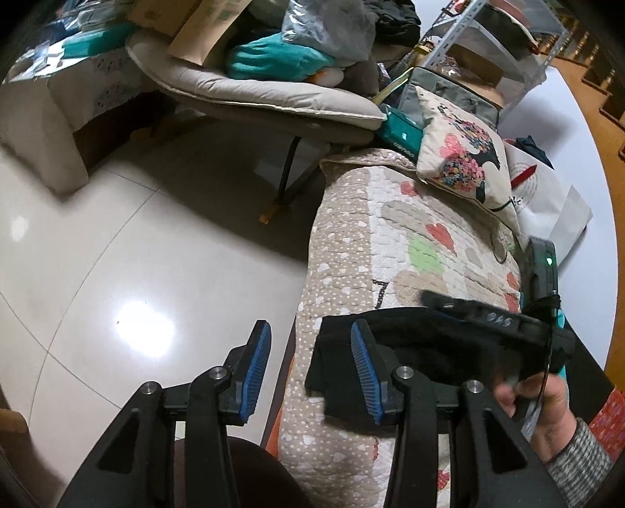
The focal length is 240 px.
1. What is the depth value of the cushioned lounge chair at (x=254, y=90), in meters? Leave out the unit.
0.388
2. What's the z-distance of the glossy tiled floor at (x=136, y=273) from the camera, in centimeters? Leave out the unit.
51.2
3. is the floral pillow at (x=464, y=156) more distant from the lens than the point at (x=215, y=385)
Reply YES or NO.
YES.
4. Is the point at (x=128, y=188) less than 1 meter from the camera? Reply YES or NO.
YES.
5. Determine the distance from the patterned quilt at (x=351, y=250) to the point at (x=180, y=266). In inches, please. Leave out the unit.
18.5
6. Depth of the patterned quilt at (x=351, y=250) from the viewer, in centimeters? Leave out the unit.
36.5
